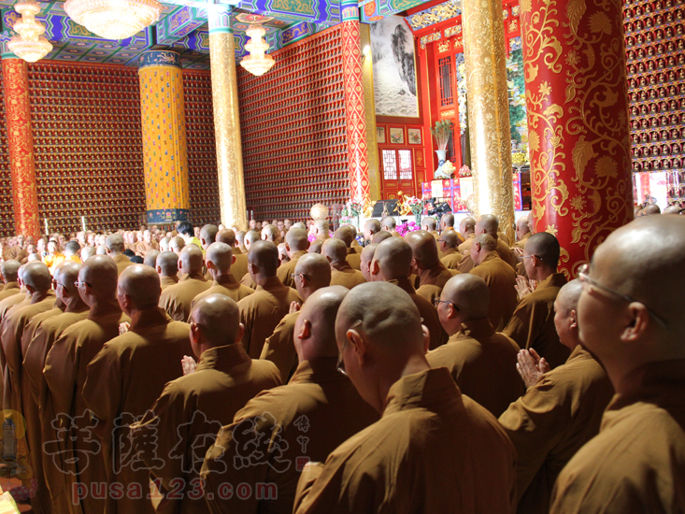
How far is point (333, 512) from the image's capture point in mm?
1251

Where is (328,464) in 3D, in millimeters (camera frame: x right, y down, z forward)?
(-29, 432, 1302)

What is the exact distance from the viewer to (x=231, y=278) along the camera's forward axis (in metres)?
4.51

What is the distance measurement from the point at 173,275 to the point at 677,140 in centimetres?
996

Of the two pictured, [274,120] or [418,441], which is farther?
[274,120]

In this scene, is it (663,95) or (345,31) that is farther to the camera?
(345,31)

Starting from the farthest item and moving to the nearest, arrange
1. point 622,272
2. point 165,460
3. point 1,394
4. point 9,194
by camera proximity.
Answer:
1. point 9,194
2. point 1,394
3. point 165,460
4. point 622,272

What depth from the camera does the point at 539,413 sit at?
201 centimetres

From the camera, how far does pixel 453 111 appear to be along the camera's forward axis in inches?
702

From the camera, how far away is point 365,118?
51.1ft

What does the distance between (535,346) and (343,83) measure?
13547mm

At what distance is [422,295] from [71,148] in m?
17.2

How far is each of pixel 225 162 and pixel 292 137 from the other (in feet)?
12.8

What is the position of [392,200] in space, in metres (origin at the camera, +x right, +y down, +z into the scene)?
(1.16, -1.30, 14.29)

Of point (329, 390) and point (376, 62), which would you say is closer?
point (329, 390)

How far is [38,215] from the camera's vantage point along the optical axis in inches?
683

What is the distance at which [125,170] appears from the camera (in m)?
19.4

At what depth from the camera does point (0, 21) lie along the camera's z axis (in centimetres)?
1520

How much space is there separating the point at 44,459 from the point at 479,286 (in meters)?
2.83

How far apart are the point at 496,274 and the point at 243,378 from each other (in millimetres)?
2676

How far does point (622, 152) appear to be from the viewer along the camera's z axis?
3.20 m

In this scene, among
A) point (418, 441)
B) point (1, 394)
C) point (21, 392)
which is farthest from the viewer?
point (1, 394)

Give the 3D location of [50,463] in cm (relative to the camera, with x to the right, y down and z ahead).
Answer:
(-172, 122, 372)
